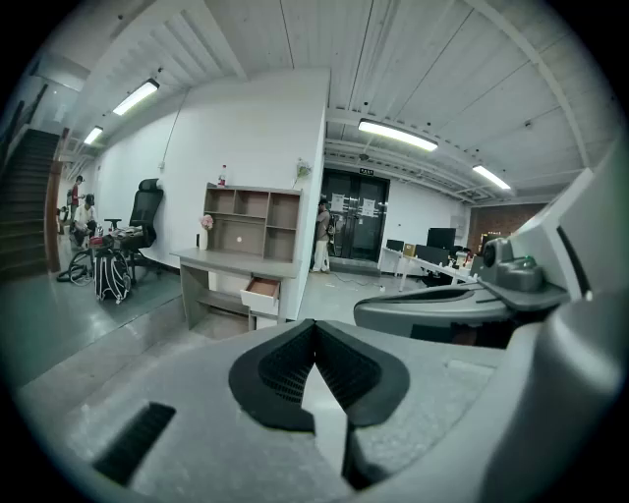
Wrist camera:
**What depth does the camera see the point at [349, 146] at? (in feet) Just the number.**
8.0

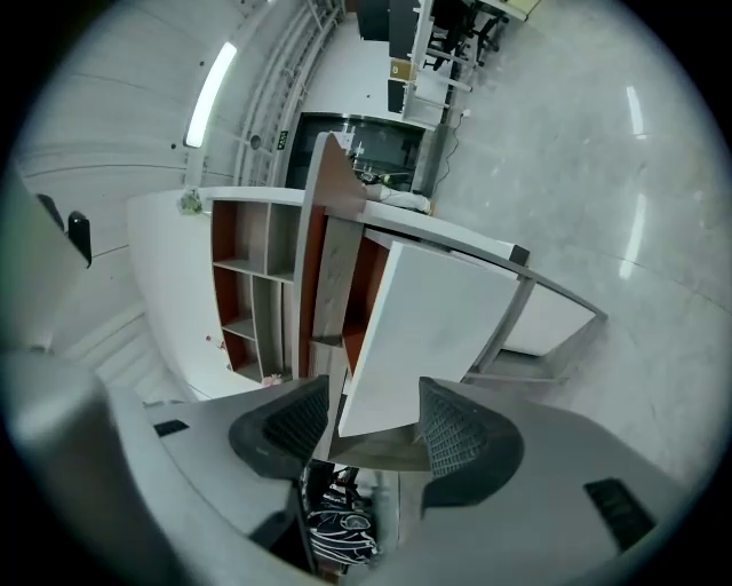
**What depth does the camera see the point at [406, 453] at? (in feet) Just the number.**
2.0

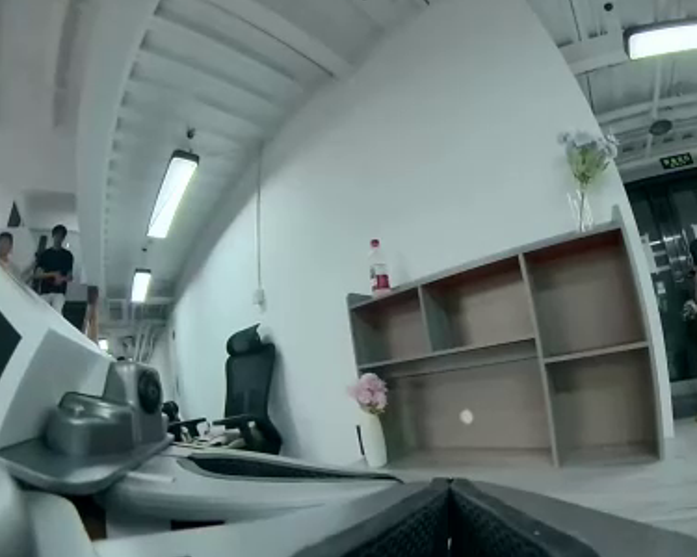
**What depth does the camera see the point at [577, 229] at? (in feet) Just the number.**
1.9

